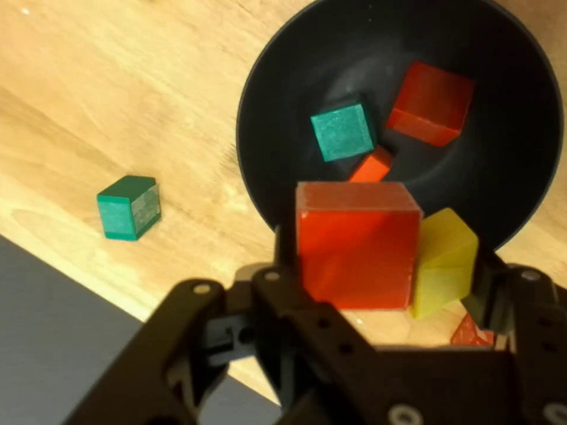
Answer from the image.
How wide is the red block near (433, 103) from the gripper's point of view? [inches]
1.6 in
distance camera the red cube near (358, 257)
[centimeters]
12.4 cm
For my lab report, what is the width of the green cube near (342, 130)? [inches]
1.4 in
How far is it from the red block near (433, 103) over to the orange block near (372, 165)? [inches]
2.0 in
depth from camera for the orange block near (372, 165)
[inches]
10.8 in
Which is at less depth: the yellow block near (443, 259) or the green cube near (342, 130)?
the yellow block
